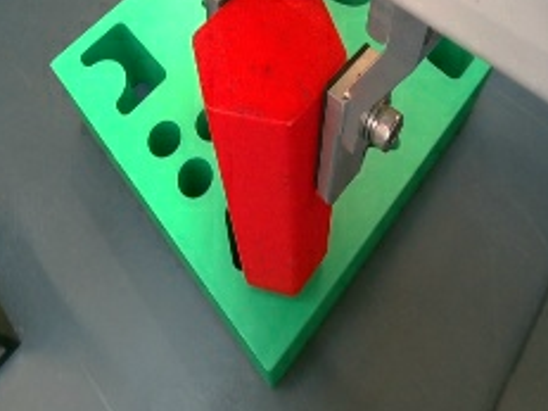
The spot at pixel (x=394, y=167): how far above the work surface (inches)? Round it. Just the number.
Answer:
2
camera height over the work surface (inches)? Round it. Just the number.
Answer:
9
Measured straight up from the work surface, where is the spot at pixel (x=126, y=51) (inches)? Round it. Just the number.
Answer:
1
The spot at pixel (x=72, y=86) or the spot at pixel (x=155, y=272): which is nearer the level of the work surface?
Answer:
spot at pixel (x=155, y=272)
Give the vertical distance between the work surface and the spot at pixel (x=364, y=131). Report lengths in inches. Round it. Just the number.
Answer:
6
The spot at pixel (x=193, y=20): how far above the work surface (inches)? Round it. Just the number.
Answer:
2
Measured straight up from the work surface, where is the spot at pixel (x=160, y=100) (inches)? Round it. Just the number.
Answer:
2
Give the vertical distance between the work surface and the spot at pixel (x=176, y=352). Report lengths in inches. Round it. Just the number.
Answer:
0
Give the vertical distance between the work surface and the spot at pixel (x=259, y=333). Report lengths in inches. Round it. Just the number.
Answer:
2
